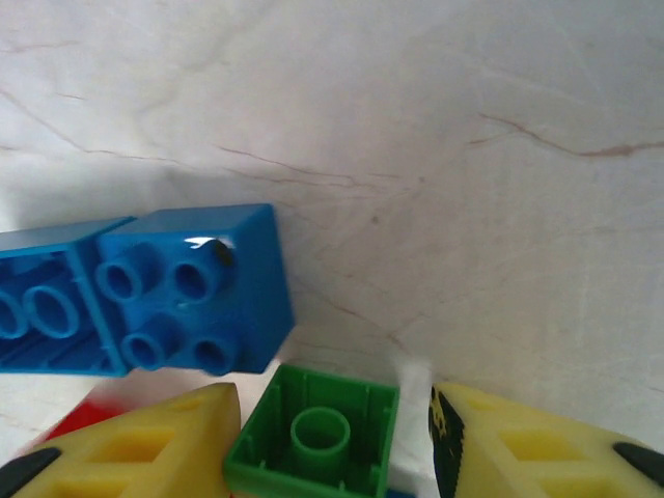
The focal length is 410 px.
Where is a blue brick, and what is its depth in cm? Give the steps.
Pixel: (194, 280)
Endpoints: (107, 297), (286, 286)
Size in pixels = sqrt((286 - 107)^2 + (297 - 286)^2) = 179 px
True size ≈ 3.7 cm
Distance from the camera = focal length * true size / size in pixels = 410 * 3.7 / 179 = 8.5 cm
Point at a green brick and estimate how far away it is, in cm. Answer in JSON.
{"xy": [314, 440], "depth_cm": 9.4}
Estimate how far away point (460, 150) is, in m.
0.075
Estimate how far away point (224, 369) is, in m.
0.080
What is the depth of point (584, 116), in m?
0.068
